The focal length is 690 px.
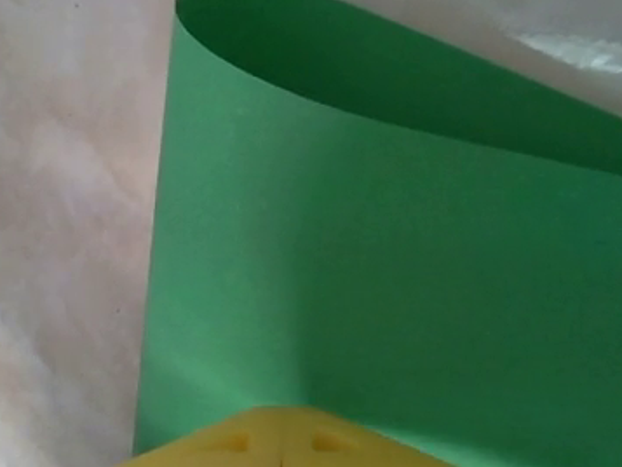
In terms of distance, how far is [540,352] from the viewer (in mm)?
81

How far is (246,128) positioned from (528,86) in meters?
0.034

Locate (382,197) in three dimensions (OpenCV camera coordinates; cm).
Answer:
(0.8, -0.4, 7.9)

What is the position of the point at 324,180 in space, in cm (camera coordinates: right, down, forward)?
(0.2, -0.6, 8.1)

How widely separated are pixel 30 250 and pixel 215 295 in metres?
0.102

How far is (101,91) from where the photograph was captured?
13.6 centimetres

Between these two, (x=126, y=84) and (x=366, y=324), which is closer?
(x=366, y=324)

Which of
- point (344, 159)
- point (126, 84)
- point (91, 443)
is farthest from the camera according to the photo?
point (91, 443)

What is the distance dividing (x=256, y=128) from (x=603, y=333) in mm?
45

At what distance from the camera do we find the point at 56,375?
18.6 centimetres

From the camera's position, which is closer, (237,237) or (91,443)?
(237,237)

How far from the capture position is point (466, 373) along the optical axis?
0.085 m

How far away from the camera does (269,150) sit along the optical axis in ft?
0.267

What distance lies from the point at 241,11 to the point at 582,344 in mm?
60

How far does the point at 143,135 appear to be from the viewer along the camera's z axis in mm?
131

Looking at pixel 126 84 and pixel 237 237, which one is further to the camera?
pixel 126 84

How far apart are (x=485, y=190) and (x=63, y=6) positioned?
0.101 metres

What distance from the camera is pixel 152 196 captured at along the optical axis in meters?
0.135

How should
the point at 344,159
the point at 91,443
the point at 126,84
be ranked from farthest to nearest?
the point at 91,443 → the point at 126,84 → the point at 344,159

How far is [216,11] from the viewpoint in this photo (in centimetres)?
9.0

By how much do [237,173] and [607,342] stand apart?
4.6cm

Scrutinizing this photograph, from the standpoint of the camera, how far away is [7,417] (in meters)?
0.217

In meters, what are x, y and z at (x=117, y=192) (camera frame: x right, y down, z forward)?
(-0.041, -0.009, 0.142)
